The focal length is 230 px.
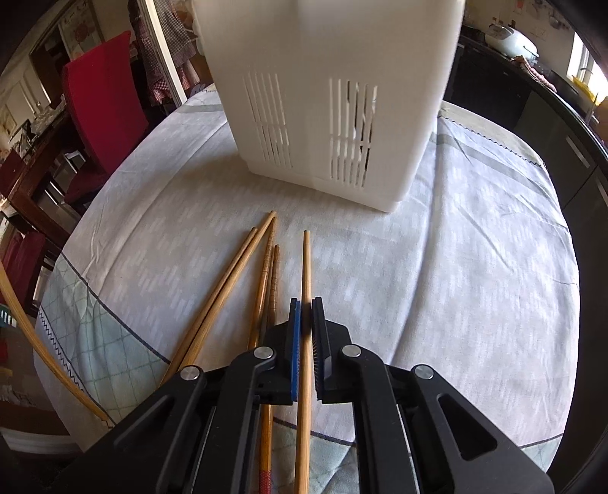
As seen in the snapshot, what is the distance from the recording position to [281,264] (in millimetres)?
154

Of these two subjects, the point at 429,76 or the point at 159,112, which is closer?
the point at 429,76

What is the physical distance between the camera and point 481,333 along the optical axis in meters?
0.116

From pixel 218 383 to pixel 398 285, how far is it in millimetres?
117

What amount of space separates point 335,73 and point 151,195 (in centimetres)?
20.8

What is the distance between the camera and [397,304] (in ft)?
0.439

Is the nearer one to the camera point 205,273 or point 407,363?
point 407,363

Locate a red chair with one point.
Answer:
(103,99)

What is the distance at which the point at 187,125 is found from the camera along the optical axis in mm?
263

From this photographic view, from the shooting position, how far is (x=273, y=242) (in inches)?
6.31

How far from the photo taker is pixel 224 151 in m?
0.219

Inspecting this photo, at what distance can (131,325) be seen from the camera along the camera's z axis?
0.457 ft

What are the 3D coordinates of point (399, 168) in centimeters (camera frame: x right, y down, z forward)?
(5.7, -4.8, 12.2)

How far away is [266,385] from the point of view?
69mm

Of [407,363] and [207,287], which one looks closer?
[407,363]

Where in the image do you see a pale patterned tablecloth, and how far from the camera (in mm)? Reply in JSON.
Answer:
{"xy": [456, 266], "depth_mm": 140}

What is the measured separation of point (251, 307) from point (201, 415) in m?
0.085

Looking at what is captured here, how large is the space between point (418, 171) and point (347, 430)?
0.206m

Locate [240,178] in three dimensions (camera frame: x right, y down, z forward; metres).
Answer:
(-0.054, -0.064, 0.196)
